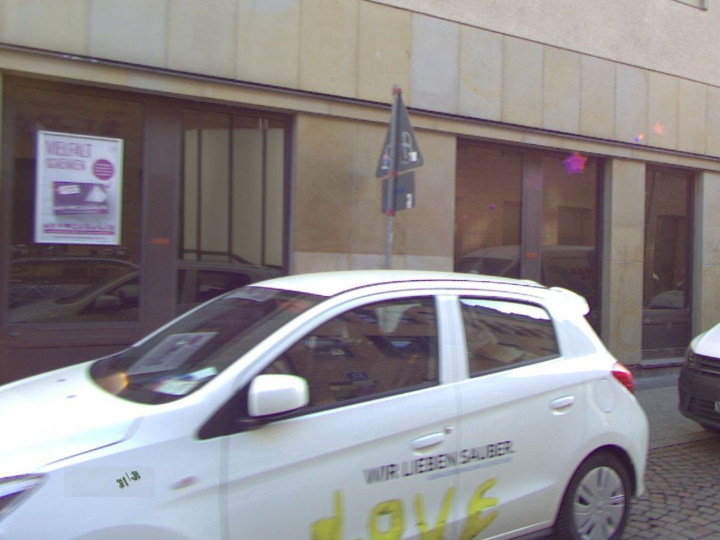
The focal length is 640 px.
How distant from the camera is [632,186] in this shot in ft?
26.8

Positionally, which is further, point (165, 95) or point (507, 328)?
point (165, 95)

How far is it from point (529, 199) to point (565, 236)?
820 mm

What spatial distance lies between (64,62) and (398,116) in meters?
2.86

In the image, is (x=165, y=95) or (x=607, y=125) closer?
(x=165, y=95)

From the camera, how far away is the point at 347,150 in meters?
6.29

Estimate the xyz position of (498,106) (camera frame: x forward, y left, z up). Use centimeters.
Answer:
(712, -157, 177)

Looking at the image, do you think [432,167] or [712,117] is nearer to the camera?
[432,167]

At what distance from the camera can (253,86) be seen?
5813 mm

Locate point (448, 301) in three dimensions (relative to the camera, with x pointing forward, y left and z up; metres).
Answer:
(3.06, -0.43, -0.15)

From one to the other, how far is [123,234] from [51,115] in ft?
3.48

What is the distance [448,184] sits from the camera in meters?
6.82

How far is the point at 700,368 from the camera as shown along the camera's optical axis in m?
5.29

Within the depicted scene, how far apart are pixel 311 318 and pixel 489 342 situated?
1.52m

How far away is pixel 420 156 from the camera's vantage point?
673 centimetres

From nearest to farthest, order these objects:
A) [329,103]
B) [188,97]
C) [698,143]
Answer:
1. [188,97]
2. [329,103]
3. [698,143]

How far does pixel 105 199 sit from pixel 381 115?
270 centimetres

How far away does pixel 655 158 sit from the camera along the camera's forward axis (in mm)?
8446

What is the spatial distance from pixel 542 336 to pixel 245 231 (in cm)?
336

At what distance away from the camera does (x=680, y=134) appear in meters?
8.53

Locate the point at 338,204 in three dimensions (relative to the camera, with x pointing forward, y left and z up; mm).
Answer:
(6262, 209, 620)

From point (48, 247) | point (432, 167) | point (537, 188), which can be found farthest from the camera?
point (537, 188)

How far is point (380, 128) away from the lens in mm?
6457
